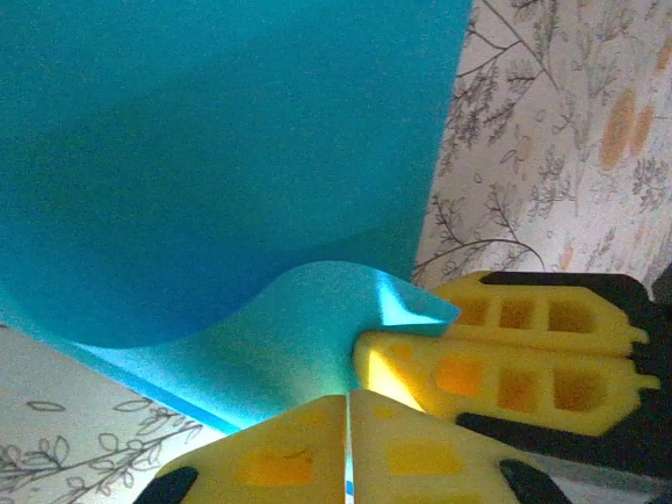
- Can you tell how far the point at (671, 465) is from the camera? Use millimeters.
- About 76 mm.
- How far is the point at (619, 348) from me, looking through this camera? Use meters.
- The camera is 0.095 m from the point at (619, 348).
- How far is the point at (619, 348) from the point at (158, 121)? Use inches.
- ~4.0 in
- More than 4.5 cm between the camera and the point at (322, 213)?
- yes
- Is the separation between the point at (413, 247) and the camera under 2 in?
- no
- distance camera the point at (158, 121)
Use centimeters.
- Estimated at 7.0 cm.
